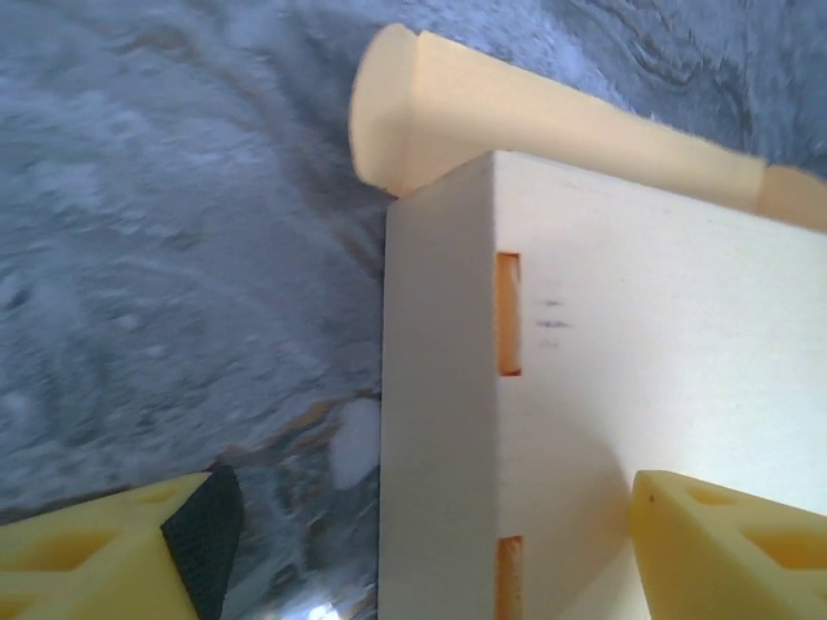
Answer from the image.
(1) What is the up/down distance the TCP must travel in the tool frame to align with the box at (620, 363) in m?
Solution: 0.022 up
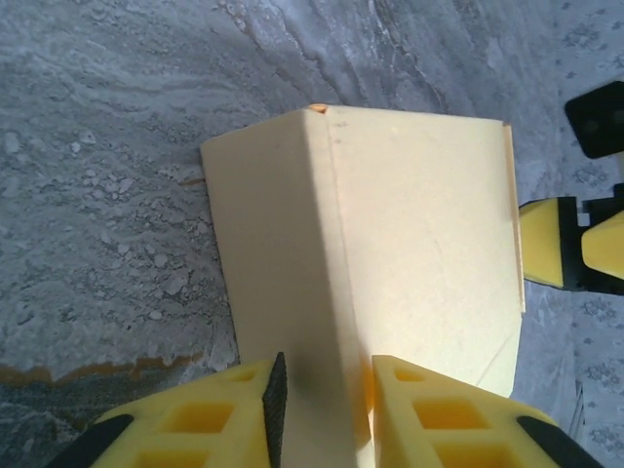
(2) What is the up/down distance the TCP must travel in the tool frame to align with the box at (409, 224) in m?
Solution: 0.025 up
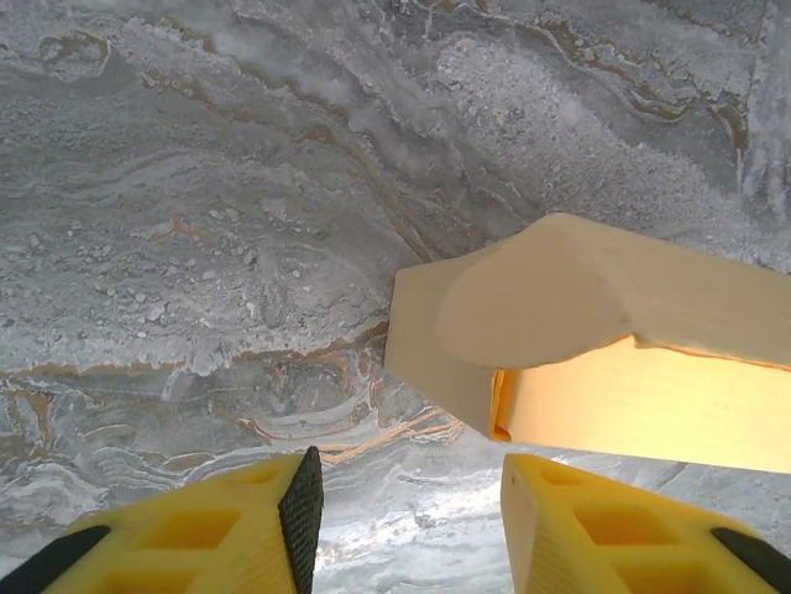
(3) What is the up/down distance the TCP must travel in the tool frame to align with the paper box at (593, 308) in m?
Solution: 0.035 up
